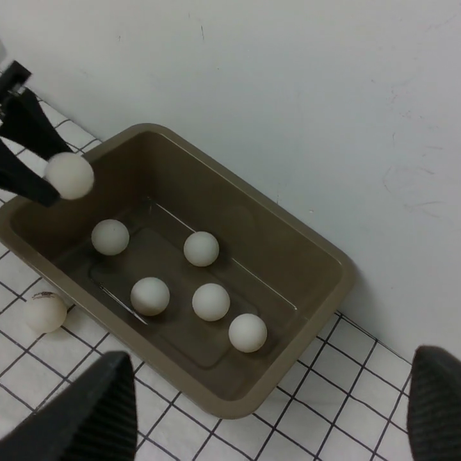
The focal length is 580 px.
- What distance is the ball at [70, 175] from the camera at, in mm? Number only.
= 486
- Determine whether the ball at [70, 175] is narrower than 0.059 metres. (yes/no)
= Yes.
